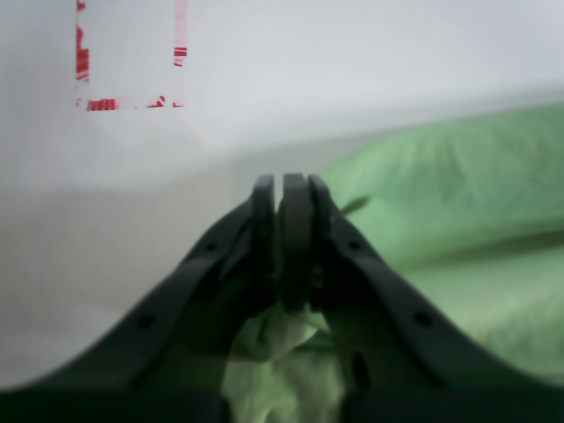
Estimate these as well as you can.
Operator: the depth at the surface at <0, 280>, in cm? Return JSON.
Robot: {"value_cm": 22.9}
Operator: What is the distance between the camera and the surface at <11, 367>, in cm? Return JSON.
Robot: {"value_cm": 21.9}
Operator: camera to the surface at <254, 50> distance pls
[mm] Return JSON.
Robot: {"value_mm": 222}
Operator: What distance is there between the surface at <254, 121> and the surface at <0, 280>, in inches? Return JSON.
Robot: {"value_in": 8.4}
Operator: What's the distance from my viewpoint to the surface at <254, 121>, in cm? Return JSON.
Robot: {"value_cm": 21.5}
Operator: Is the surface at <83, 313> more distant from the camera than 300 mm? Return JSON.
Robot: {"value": false}
